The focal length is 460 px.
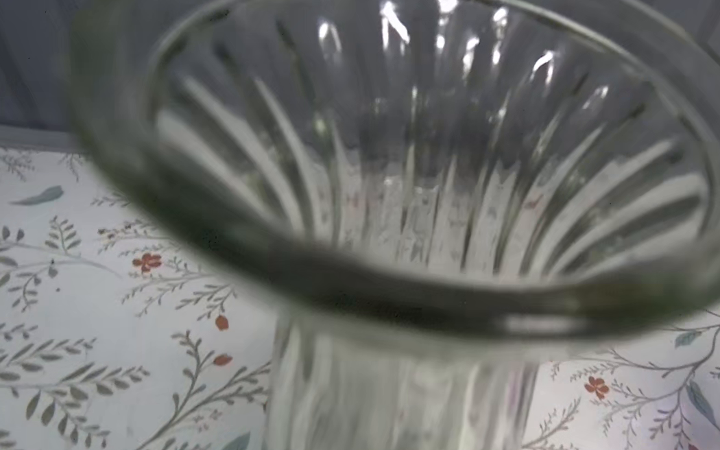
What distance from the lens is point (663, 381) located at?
0.255m

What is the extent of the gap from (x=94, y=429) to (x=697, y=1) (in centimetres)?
44.5

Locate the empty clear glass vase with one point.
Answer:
(412, 333)

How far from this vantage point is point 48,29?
38.5 centimetres

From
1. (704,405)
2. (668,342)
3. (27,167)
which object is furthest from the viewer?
(27,167)

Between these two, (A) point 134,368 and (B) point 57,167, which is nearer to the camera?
(A) point 134,368

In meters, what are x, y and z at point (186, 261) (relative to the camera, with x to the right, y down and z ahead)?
(-0.103, 0.023, 0.322)

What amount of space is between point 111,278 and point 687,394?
14.16 inches

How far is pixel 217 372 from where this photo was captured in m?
0.270

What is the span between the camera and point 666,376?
25.7 centimetres

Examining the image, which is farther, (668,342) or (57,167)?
(57,167)

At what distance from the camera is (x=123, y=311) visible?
0.297 metres

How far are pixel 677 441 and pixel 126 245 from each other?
0.356m

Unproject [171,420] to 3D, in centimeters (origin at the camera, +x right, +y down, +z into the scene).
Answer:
(-8.9, 9.1, 25.3)

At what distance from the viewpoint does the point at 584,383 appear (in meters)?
0.257

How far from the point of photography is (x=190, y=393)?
0.860 feet

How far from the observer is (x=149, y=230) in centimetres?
34.0

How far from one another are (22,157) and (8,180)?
23 millimetres
